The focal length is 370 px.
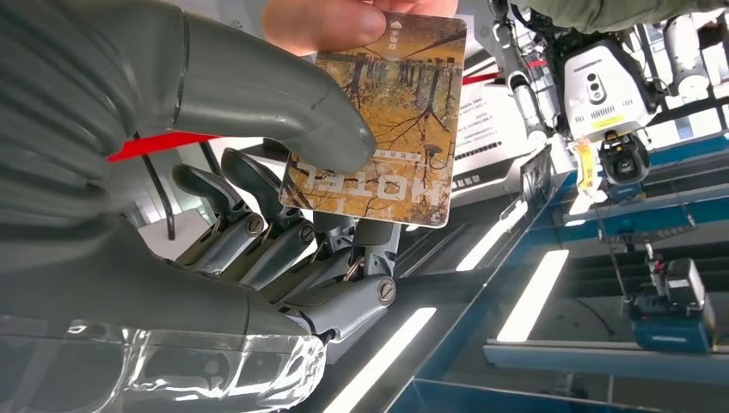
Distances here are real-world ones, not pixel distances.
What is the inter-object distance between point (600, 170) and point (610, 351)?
3.230 ft

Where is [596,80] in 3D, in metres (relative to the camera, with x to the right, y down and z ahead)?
(0.979, -0.555, 1.545)

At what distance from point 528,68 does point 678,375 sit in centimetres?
165.4

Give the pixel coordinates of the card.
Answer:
(379, 120)

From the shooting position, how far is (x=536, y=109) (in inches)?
69.75

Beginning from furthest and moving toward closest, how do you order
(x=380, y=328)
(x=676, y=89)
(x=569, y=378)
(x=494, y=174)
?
(x=494, y=174) → (x=380, y=328) → (x=569, y=378) → (x=676, y=89)

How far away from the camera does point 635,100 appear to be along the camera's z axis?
4.934ft

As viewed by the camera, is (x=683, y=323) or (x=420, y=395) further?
(x=420, y=395)

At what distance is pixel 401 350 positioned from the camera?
9.726ft

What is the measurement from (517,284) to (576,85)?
218.4 centimetres

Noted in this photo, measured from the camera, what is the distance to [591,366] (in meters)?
2.020

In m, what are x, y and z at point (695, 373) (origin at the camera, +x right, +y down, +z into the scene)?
(1.561, 0.765, 1.729)

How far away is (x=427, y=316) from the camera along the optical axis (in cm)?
331.8

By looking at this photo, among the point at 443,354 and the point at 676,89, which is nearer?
the point at 676,89

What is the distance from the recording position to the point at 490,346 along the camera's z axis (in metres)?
2.395

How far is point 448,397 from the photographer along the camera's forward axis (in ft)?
7.052

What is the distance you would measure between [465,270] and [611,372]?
6.841 feet

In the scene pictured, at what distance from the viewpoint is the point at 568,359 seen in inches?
82.29
